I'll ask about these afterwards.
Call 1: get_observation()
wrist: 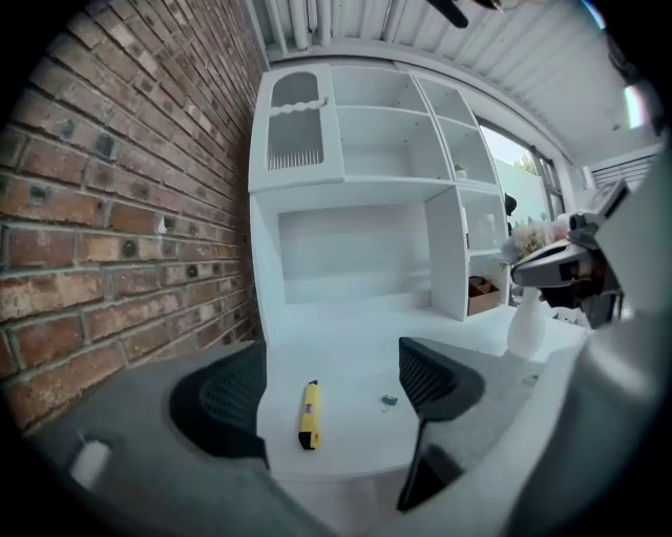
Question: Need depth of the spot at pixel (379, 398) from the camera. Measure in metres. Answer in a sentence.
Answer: The distance between the lens and the spot at pixel (379, 398) is 0.243m.

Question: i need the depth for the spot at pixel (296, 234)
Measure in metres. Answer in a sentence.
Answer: Seen from the camera, the spot at pixel (296, 234) lies at a depth of 0.759m.

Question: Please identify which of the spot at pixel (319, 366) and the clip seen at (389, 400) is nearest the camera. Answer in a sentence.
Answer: Comparing how far the spot at pixel (319, 366) and the clip seen at (389, 400) are from the camera, the nearer is the clip seen at (389, 400).

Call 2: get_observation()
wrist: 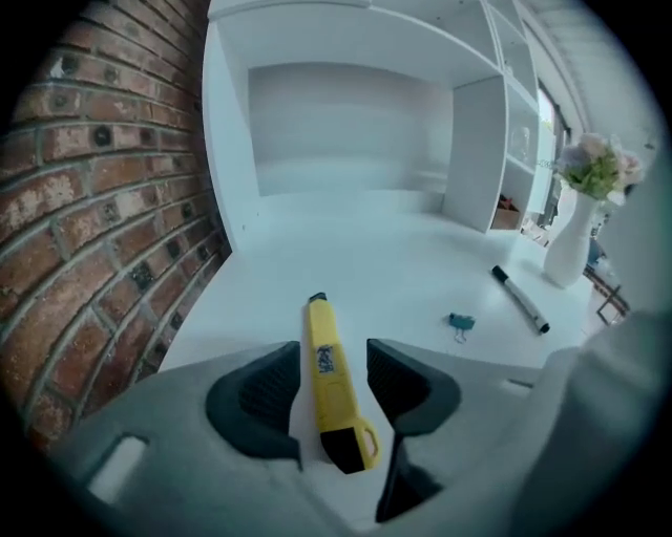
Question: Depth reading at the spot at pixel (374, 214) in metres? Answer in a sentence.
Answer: The spot at pixel (374, 214) appears at a camera distance of 0.516m.

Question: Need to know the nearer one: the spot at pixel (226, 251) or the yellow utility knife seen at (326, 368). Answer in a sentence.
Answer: Between the yellow utility knife seen at (326, 368) and the spot at pixel (226, 251), the nearer to the camera turns out to be the yellow utility knife seen at (326, 368).

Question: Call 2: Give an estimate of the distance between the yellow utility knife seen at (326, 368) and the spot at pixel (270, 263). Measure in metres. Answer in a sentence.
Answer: The straight-line distance between the yellow utility knife seen at (326, 368) and the spot at pixel (270, 263) is 0.200m.

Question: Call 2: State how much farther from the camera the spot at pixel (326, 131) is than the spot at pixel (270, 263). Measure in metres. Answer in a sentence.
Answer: Relative to the spot at pixel (270, 263), the spot at pixel (326, 131) is further back by 0.189m.

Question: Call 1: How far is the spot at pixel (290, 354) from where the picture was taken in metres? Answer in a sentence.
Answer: Along the camera's viewing axis, the spot at pixel (290, 354) is 0.426m out.

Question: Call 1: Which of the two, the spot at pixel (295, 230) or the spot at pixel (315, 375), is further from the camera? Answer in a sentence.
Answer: Of the pair the spot at pixel (295, 230) and the spot at pixel (315, 375), the one farther out is the spot at pixel (295, 230).

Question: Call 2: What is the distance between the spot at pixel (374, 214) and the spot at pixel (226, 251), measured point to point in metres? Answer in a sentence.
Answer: The spot at pixel (226, 251) lies at a distance from the spot at pixel (374, 214) of about 0.524m.

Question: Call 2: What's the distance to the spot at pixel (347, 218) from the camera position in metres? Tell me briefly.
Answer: The depth at the spot at pixel (347, 218) is 0.472m.

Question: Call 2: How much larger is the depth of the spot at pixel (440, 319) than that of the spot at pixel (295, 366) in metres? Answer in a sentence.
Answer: Measured from the camera, the spot at pixel (440, 319) sits behind the spot at pixel (295, 366) by 0.049m.

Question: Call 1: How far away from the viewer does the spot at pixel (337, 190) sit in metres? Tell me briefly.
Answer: The spot at pixel (337, 190) is at a depth of 0.510m.

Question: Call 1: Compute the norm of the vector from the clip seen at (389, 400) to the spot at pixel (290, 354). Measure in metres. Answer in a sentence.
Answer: Between the clip seen at (389, 400) and the spot at pixel (290, 354), the distance is 0.303m.

